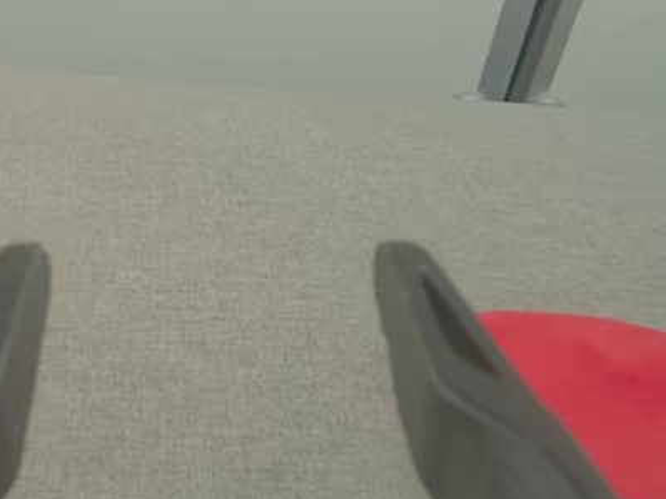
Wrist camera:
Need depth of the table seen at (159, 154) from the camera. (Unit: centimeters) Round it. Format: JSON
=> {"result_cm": 35}
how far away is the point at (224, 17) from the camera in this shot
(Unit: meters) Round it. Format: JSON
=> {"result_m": 0.69}
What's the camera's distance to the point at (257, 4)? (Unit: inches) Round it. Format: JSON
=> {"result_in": 27}
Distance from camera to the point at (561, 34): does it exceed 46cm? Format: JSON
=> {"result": true}
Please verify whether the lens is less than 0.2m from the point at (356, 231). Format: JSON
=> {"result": false}
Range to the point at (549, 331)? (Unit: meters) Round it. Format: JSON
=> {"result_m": 0.27}
